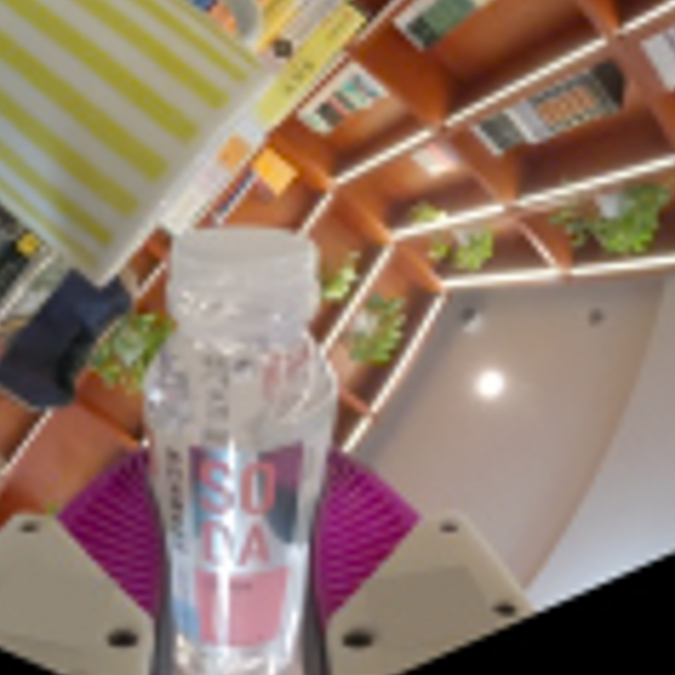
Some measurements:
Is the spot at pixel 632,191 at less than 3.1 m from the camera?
yes
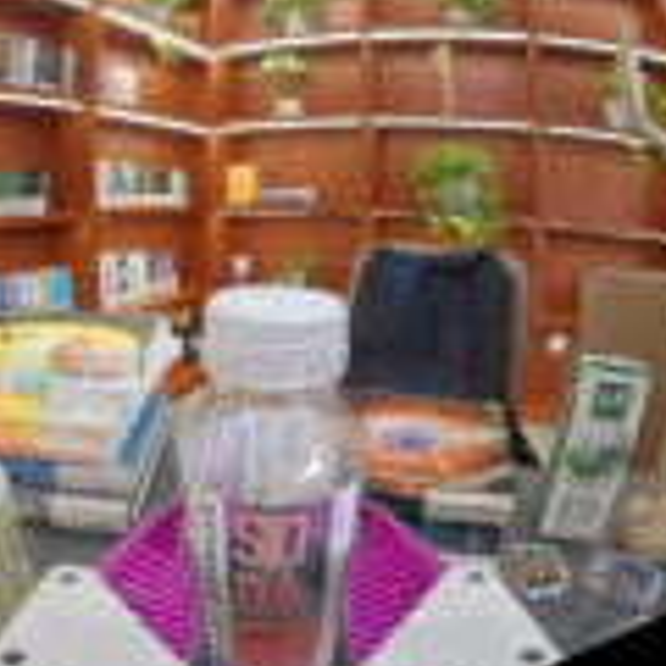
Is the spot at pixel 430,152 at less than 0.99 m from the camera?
no
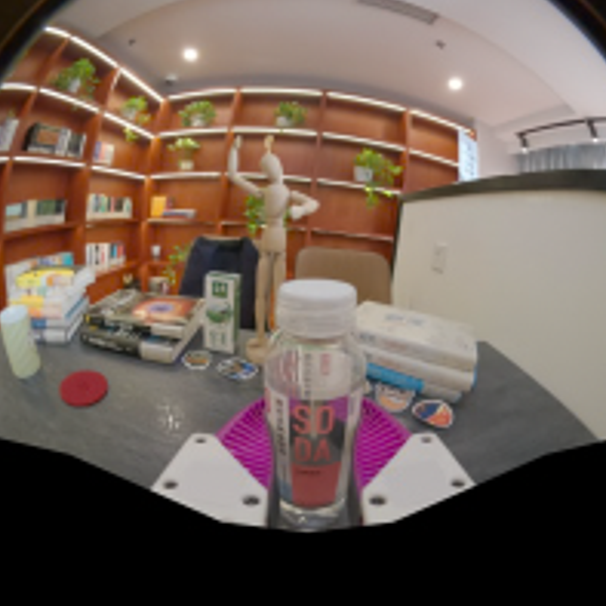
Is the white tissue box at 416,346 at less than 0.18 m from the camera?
no
